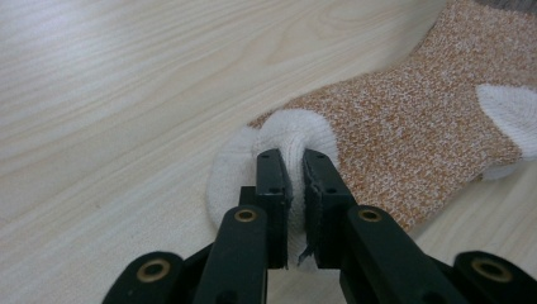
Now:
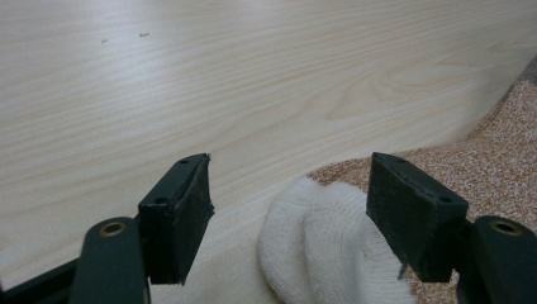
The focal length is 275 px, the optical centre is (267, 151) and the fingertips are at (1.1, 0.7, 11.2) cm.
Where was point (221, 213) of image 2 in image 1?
[165, 171]
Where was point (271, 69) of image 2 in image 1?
[203, 15]
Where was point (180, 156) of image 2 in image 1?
[114, 120]
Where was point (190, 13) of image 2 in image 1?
out of view
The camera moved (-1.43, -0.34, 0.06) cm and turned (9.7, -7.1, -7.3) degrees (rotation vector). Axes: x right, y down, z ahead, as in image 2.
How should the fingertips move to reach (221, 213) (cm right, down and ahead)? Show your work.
Same point in image 1: (165, 171)
Lens distortion: small
Without the rotation = (165, 171) rotated by (-9.7, 7.1, 7.3) degrees = (196, 206)
Shift in x = 196 - 221 = -25 px
Pixels from centre = 196 - 267 = -71 px
Depth = (focal length * move right - pixels from centre * move ahead) / shift = (275 * (-1.43) - (-71) * 0.06) / (-25) = (-393.25 - (-4.26)) / (-25) = -388.99 / (-25) = 15.6 cm
Right of the camera = (x - centre x) * depth / focal length = (221 - 267) * 15.6 / 275 = -2.6 cm
Down from the camera = (y - centre y) * depth / focal length = (213 - 151) * 15.6 / 275 = 3.5 cm
Offset = (right, down, depth) - fingertips = (-2.6, 3.5, 15.6) - (1.1, 0.7, 11.2) = (-3.7, 2.8, 4.4) cm
Between the fingers? no
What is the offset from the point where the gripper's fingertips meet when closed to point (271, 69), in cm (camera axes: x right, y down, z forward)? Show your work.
Same point in image 1: (203, 15)
Lens distortion: small
Without the rotation = (203, 15) rotated by (-9.7, 7.1, 7.3) degrees = (254, 66)
Shift in x = 254 - 271 = -17 px
Pixels from centre = 254 - 267 = -13 px
Depth = (focal length * move right - pixels from centre * move ahead) / shift = (275 * (-1.43) - (-13) * 0.06) / (-17) = (-393.25 - (-0.78)) / (-17) = -392.47 / (-17) = 23.1 cm
Right of the camera = (x - centre x) * depth / focal length = (271 - 267) * 23.1 / 275 = 0.3 cm
Down from the camera = (y - centre y) * depth / focal length = (69 - 151) * 23.1 / 275 = -6.9 cm
Offset = (right, down, depth) - fingertips = (0.3, -6.9, 23.1) - (1.1, 0.7, 11.2) = (-0.8, -7.6, 11.9) cm
Between the fingers? no
